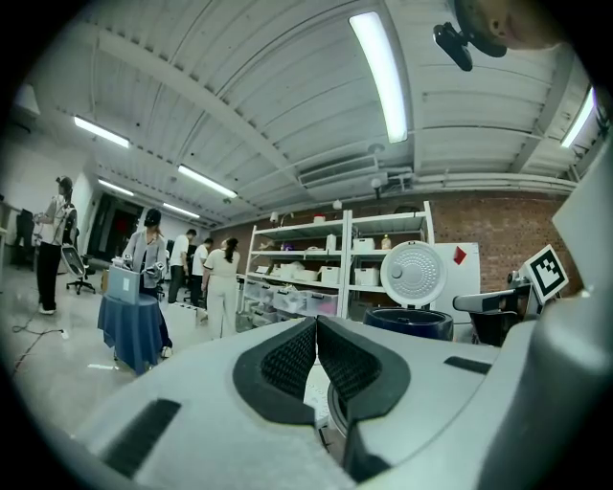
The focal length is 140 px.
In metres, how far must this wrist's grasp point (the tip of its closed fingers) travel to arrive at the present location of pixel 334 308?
1.706

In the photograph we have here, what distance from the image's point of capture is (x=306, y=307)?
71.02 inches

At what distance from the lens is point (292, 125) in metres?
1.540

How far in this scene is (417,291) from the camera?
0.487m

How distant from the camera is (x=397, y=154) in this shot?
1746 mm

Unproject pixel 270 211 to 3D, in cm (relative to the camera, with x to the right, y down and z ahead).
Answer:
(-111.6, -91.2, 372.6)

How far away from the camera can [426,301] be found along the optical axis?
1.456 feet

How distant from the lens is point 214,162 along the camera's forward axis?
2164mm

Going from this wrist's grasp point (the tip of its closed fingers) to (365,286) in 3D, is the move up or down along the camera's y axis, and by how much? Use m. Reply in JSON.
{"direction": "down", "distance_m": 0.426}

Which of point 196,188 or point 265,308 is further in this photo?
point 196,188

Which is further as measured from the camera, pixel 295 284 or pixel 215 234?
pixel 215 234

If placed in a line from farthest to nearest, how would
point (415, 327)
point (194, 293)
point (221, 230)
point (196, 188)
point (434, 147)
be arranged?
point (221, 230)
point (196, 188)
point (194, 293)
point (434, 147)
point (415, 327)

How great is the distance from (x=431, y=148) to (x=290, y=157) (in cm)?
212.8

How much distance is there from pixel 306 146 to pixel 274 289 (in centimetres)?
213.7

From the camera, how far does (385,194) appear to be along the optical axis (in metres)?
2.193

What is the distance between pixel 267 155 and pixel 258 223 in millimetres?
2302

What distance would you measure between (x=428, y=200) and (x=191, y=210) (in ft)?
19.778

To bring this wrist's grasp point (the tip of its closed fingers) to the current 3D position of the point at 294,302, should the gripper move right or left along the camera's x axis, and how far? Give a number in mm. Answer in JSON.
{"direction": "left", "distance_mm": 238}

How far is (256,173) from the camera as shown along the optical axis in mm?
2531

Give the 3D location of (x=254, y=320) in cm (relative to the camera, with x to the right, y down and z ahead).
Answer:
(-94.2, 121.8, 210.4)

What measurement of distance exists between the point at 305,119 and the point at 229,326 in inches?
116.75

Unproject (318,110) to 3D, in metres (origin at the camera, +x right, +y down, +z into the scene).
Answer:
(0.068, -1.548, 1.308)

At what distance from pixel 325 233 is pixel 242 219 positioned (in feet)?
10.396

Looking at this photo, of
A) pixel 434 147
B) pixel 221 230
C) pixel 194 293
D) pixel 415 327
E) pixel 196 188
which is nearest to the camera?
pixel 415 327

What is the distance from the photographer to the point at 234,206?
12.918 feet

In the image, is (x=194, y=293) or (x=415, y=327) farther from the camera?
(x=194, y=293)

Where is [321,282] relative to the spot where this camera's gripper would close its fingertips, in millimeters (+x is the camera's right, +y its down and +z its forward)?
(108, 441, 1747)
